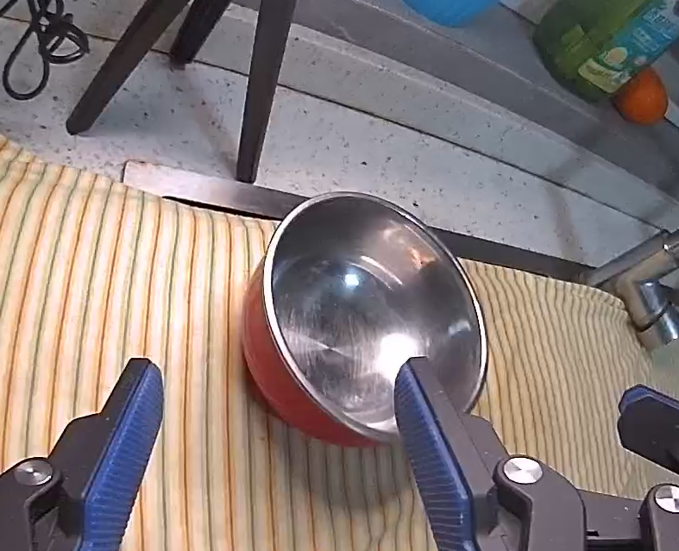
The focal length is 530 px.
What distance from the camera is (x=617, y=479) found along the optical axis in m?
0.33

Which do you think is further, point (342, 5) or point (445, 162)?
point (445, 162)

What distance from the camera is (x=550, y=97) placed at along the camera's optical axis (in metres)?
0.42

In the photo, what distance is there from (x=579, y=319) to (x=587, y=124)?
0.636ft

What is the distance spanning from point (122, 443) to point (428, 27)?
34.8 centimetres

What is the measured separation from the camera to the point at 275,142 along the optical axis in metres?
0.34

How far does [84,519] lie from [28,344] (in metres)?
0.14

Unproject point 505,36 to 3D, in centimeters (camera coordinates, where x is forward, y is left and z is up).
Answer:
(41.3, -14.9, 20.4)

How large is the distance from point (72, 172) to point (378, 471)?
0.692 ft

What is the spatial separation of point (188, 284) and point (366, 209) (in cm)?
8.7

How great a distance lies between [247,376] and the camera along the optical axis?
0.23m

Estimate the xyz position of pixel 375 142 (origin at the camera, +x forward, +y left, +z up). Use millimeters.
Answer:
(391, -28, 100)

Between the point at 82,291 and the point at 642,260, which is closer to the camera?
the point at 82,291

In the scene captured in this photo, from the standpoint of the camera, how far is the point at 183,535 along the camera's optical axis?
0.18m

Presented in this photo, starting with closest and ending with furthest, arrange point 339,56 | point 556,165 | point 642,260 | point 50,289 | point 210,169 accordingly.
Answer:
point 50,289 → point 210,169 → point 339,56 → point 642,260 → point 556,165

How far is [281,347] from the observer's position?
178mm

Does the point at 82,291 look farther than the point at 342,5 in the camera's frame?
No

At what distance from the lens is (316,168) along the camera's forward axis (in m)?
0.35

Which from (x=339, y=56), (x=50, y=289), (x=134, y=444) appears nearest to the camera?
(x=134, y=444)

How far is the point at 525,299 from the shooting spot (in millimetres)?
357

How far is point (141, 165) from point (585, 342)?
1.101 ft

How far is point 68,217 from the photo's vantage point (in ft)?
0.70

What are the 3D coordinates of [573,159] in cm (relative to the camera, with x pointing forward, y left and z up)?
(48.7, -23.7, 11.1)
